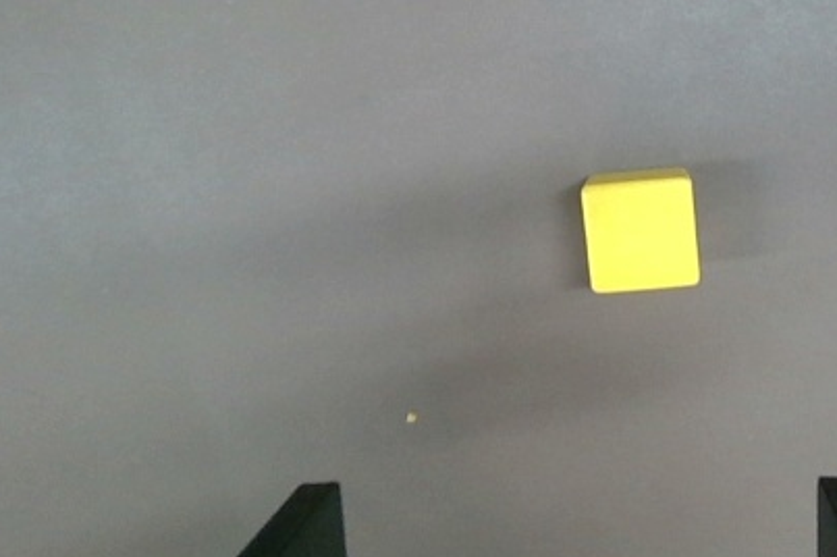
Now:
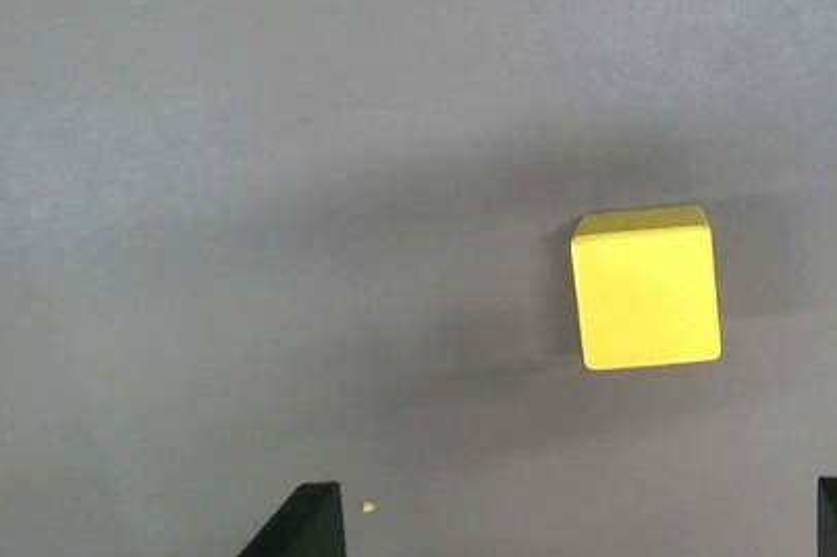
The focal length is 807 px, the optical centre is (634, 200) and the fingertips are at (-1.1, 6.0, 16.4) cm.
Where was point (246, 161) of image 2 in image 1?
[316, 130]
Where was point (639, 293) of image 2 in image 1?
[635, 231]
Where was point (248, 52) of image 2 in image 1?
[318, 42]
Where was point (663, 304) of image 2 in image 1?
[654, 240]
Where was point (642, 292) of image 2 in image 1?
[637, 230]
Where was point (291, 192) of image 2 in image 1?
[352, 156]
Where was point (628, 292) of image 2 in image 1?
[626, 230]
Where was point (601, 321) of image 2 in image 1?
[604, 254]
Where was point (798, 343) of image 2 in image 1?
[764, 280]
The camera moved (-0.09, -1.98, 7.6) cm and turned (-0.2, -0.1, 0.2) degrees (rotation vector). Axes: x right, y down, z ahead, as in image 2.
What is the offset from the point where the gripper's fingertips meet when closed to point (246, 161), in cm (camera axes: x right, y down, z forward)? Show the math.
Same point in image 1: (316, 130)
Lens distortion: small
Corrected for the turn = (316, 130) rotated by (0.2, 0.1, -0.2) degrees = (317, 128)
Parallax in x = 317 − 246 = 71 px
Pixels from centre = 317 − 634 = -317 px
Depth = (focal length × move right − pixels from centre × move ahead) / parallax = (807 × (-0.09) − (-317) × 7.6) / 71 = (-72.63 − (-2409.2)) / 71 = 2336.57 / 71 = 32.9 cm
Right of the camera = (x − centre x) × depth / focal length = (246 − 634) × 32.9 / 807 = -15.8 cm
Down from the camera = (y − centre y) × depth / focal length = (161 − 200) × 32.9 / 807 = -1.6 cm
Offset = (right, down, depth) − fingertips = (-15.8, -1.6, 32.9) − (-1.1, 6.0, 16.4) = (-14.7, -7.6, 16.5) cm
Between the fingers? no
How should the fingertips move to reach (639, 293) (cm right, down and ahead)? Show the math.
Same point in image 1: (635, 231)
Lens distortion: small
Corrected for the turn = (635, 231) rotated by (0.2, 0.1, -0.2) degrees = (637, 228)
Parallax in y = 228 − 293 = -65 px
Pixels from centre = 228 − 200 = 28 px
Depth = (focal length × move down − pixels from centre × move ahead) / parallax = (807 × (-1.98) − 28 × 7.6) / (-65) = (-1597.86 − 212.8) / (-65) = -1810.66 / (-65) = 27.9 cm
Right of the camera = (x − centre x) × depth / focal length = (639 − 634) × 27.9 / 807 = 0.2 cm
Down from the camera = (y − centre y) × depth / focal length = (293 − 200) × 27.9 / 807 = 3.2 cm
Offset = (right, down, depth) − fingertips = (0.2, 3.2, 27.9) − (-1.1, 6.0, 16.4) = (1.3, -2.8, 11.5) cm
Between the fingers? no
